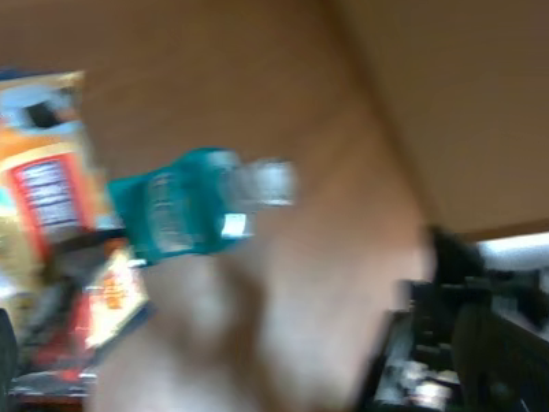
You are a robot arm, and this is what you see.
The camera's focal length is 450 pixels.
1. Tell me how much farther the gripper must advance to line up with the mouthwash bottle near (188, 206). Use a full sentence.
Along the tool axis, the mouthwash bottle near (188, 206) sits beyond the tool tip by 19.6 cm.
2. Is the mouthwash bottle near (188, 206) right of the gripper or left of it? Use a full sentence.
To center on the mouthwash bottle near (188, 206), the arm must translate left.
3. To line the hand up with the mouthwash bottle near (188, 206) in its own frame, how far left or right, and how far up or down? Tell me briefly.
Shift 3.3 cm left and 8.4 cm down.
